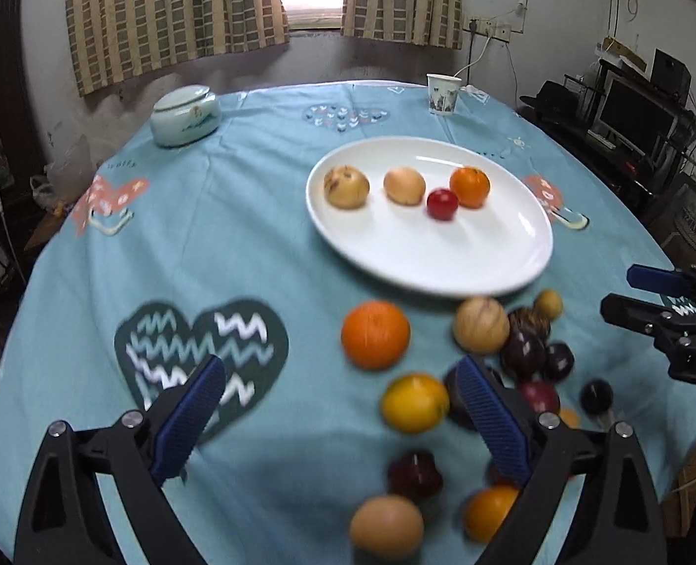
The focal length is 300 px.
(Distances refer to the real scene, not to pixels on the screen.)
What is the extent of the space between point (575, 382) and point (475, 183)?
0.221m

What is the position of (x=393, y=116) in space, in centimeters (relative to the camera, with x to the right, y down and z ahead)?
(8.8, -31.1, 50.7)

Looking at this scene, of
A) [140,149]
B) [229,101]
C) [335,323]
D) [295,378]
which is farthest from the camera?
[229,101]

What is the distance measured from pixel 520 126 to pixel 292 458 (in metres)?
0.680

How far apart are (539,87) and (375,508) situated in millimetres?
1705

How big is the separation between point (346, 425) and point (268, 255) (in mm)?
163

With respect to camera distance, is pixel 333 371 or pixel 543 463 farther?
pixel 333 371

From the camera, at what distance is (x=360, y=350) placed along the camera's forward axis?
185 millimetres

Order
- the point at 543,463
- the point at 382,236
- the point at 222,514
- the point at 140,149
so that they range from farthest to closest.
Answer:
1. the point at 140,149
2. the point at 382,236
3. the point at 222,514
4. the point at 543,463

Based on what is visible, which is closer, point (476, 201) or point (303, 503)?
point (303, 503)

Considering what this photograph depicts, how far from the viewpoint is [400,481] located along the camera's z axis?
0.138 m

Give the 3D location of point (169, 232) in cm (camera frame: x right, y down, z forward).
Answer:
(-19.1, -5.3, 28.3)

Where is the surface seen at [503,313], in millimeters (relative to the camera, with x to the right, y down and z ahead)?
(108, 22, 191)

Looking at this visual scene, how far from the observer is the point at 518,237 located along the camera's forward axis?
284 mm

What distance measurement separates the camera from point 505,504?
11.3 centimetres

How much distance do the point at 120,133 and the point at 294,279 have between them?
1.306 m

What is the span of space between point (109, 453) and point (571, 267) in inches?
15.10

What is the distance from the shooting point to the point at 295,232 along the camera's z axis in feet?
0.943

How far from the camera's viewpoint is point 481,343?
188 mm

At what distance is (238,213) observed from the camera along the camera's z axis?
1.005ft

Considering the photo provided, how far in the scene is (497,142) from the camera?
17.91 inches

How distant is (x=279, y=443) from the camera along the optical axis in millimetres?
164

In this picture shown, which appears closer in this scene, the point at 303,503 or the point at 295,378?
the point at 303,503
